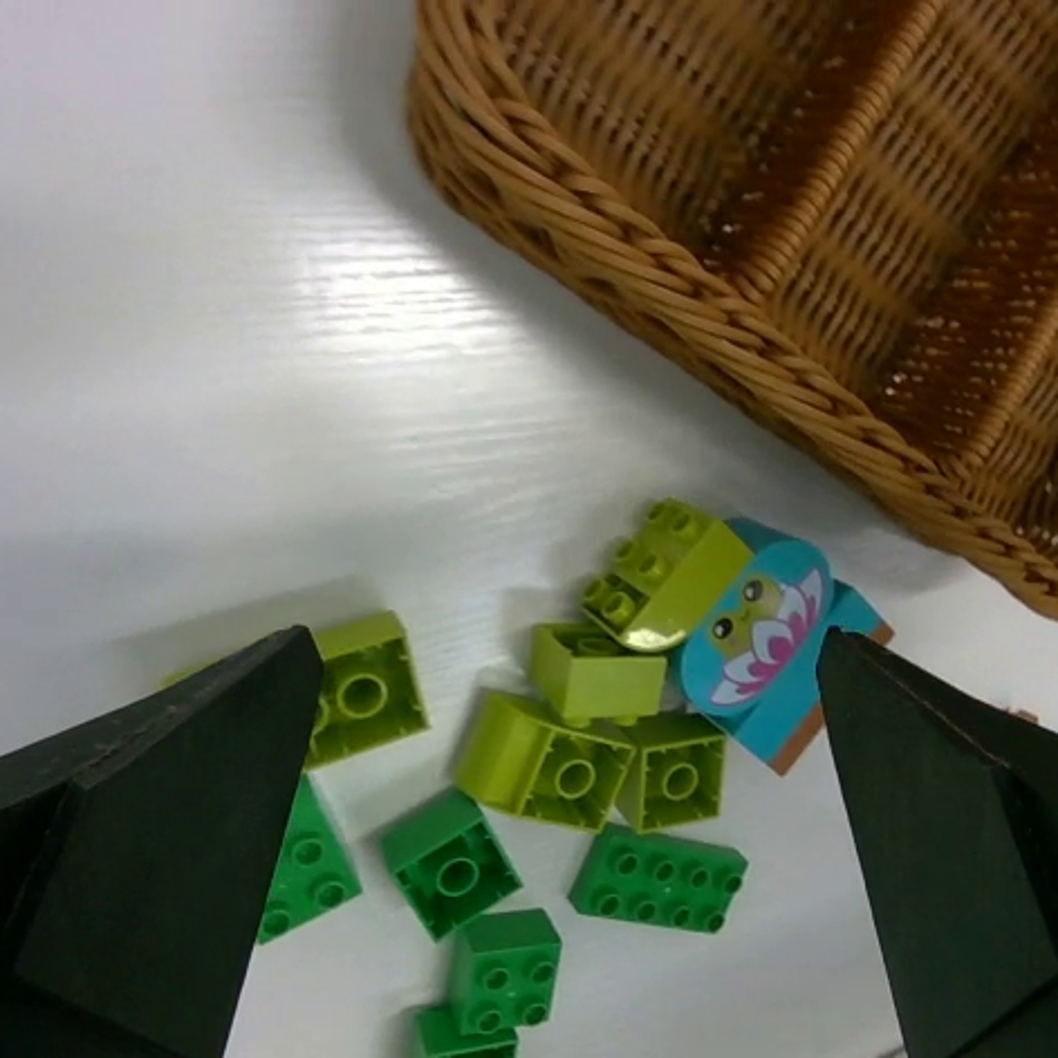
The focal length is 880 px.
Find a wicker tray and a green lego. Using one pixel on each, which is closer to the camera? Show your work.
Wicker tray: at (987, 245), depth ≈ 29.3 cm
Green lego: at (669, 572), depth ≈ 26.3 cm
Compare the depths: 26.3 < 29.3
Closer: green lego
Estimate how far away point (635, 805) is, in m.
0.29
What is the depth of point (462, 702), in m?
0.28
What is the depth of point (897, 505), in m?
0.26
